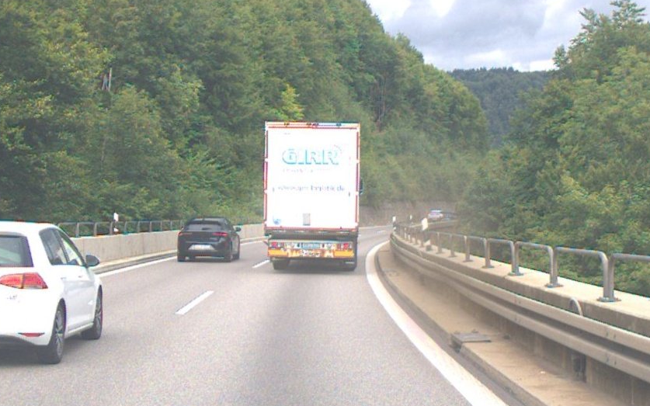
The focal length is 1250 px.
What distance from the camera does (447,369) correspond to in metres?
12.8

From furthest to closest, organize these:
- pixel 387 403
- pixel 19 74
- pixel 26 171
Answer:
1. pixel 26 171
2. pixel 19 74
3. pixel 387 403

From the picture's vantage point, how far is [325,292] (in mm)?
25471

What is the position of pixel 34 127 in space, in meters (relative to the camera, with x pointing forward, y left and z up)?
(39.26, 9.14, 2.26)

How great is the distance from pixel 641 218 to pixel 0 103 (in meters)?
28.3

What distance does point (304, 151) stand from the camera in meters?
33.0

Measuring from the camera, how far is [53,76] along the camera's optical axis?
3809 cm

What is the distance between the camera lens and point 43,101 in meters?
36.4

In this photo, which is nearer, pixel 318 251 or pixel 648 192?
pixel 318 251

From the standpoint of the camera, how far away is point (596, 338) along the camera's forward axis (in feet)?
34.7

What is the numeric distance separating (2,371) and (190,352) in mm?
2788

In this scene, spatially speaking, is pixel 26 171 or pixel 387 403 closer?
pixel 387 403

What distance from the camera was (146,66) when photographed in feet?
199

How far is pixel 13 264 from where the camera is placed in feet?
37.9

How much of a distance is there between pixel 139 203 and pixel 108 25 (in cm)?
1087

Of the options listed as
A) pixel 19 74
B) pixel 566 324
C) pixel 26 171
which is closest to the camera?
pixel 566 324

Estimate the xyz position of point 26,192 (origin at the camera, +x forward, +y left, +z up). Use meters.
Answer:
(38.84, 9.28, 0.33)

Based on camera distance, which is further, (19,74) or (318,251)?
(19,74)

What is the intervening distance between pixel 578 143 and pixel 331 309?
5400 centimetres

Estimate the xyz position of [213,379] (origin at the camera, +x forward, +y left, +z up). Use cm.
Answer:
(1179, 105, -159)

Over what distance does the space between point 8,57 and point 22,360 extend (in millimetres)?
28134

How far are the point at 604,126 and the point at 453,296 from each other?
51.7 m

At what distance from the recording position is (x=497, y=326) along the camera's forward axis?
53.7 ft
